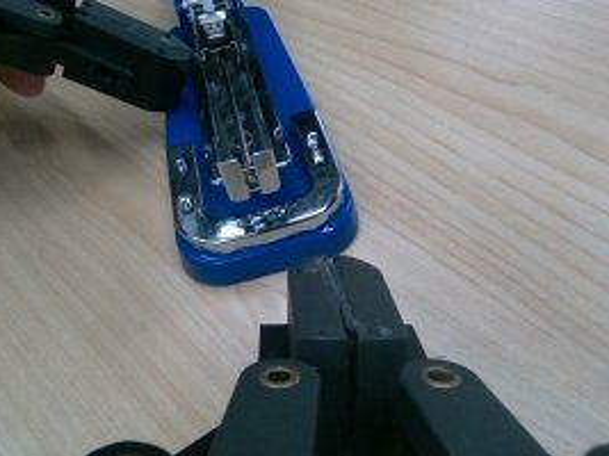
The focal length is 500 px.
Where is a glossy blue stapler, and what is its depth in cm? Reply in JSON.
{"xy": [261, 190], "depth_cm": 13.8}
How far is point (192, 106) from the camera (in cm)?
18.2
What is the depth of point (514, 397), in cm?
12.6
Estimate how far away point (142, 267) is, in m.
0.163
